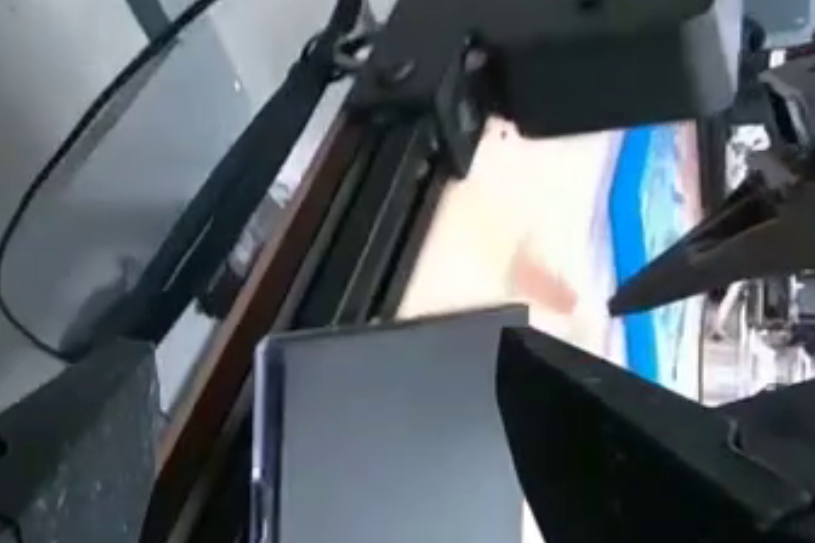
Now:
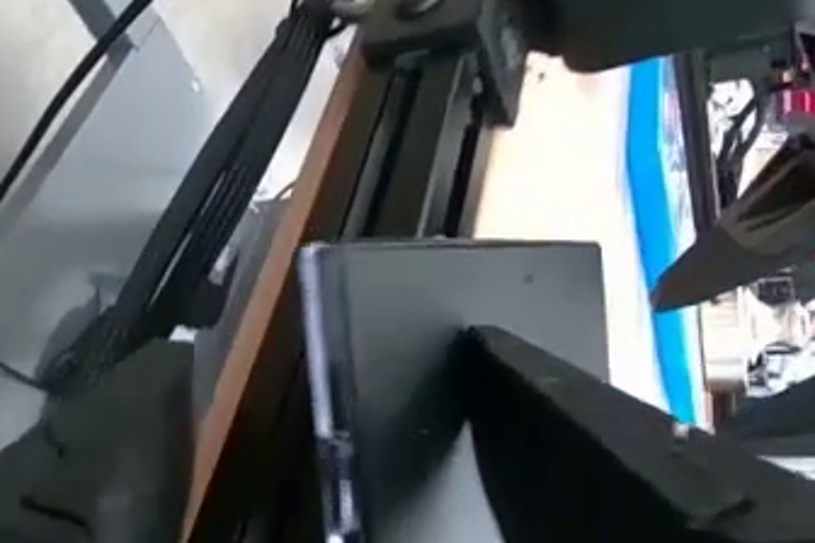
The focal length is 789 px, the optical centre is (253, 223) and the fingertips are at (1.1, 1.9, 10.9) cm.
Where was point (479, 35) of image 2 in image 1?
[436, 107]
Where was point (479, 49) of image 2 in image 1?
[435, 118]
